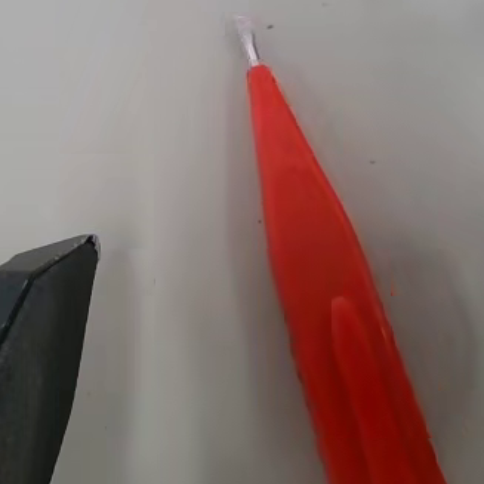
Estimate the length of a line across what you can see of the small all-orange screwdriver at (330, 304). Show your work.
Real size ≈ 1.7 cm
Edge pixels: (285, 321), (377, 288)
Size in the image = √((377 − 285)² + (321 − 288)²) = 98 px
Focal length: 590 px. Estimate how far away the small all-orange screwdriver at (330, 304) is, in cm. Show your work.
Depth = focal length × real size / size in the image = 590 × 1.7 / 98 = 10.2 cm
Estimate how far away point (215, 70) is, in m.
0.14
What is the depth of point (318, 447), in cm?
9.7
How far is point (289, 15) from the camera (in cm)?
14.4
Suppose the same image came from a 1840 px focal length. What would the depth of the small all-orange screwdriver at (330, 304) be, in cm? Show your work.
Depth = focal length × real size / size in the image = 1840 × 1.7 / 98 = 31.9 cm
